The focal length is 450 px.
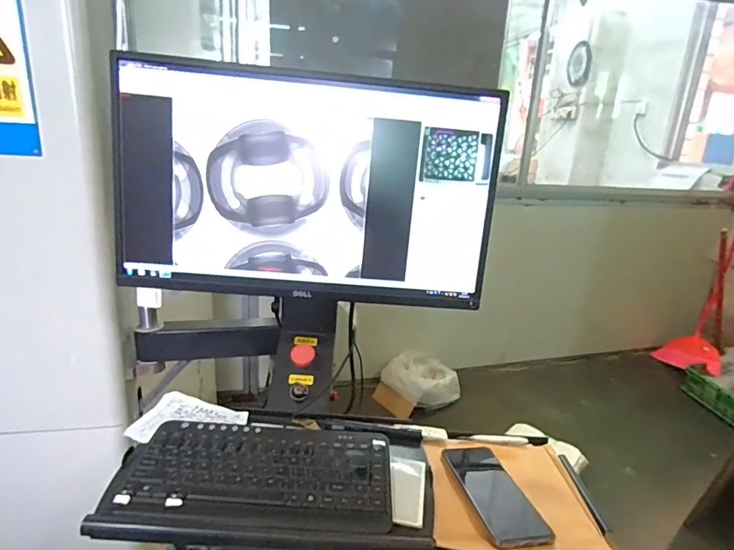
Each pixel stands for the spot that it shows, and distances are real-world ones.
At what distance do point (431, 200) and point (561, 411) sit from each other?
1.258 metres

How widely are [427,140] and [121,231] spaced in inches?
18.43

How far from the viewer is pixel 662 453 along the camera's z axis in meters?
1.986

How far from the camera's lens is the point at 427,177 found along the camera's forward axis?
67.4 cm

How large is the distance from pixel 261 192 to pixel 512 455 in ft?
1.712

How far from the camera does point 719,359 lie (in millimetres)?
2227

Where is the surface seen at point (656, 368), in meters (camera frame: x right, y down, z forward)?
(1.580, 0.512, 2.471)

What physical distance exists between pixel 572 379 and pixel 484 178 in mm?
2122

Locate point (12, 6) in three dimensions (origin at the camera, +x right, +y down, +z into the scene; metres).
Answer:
(-0.476, -0.361, 0.609)

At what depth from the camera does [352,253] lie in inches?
26.98

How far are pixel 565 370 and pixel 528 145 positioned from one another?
122.3 centimetres

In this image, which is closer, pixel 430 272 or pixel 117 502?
pixel 117 502

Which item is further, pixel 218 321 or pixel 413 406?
pixel 413 406

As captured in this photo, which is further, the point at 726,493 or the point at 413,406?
the point at 413,406

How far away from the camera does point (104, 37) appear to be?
67.0 centimetres

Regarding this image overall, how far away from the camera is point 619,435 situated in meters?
2.140

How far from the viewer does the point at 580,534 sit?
0.533 metres

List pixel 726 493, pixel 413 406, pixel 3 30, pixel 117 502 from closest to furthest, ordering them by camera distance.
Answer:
pixel 117 502, pixel 3 30, pixel 726 493, pixel 413 406

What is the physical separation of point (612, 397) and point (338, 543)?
7.464ft

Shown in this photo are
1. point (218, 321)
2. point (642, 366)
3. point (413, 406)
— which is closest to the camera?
point (218, 321)

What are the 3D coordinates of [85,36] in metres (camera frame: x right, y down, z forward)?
(-0.403, -0.341, 0.649)

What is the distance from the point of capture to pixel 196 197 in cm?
65.9

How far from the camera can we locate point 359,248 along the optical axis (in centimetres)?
68.3
